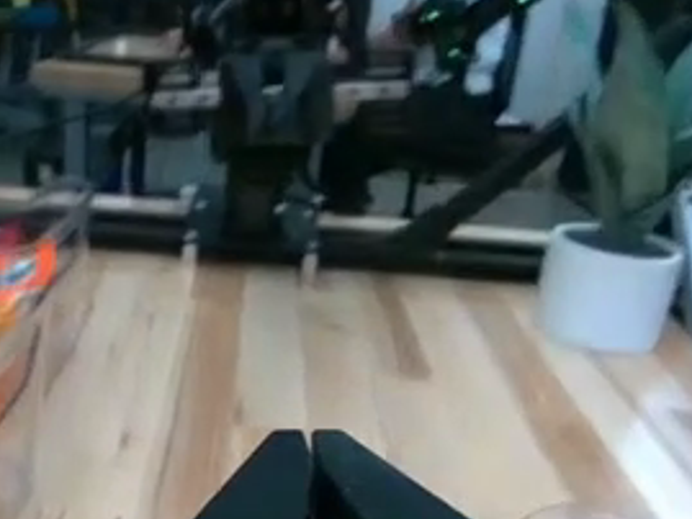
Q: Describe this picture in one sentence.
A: A blurry view across a striped wooden tabletop shows a potted plant on the right, a clear container with colorful items on the left, dark mechanical equipment behind, and dark gripper tips at the bottom edge.
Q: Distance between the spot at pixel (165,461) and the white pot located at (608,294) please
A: 37.6cm
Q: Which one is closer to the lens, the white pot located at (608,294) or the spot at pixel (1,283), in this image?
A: the spot at pixel (1,283)
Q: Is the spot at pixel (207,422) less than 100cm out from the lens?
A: yes
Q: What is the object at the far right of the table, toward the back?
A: A plant in a white pot
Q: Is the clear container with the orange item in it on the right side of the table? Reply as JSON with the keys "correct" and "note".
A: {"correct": false, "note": "The clear container with the orange item is at the left edge of the picture, not on the right."}
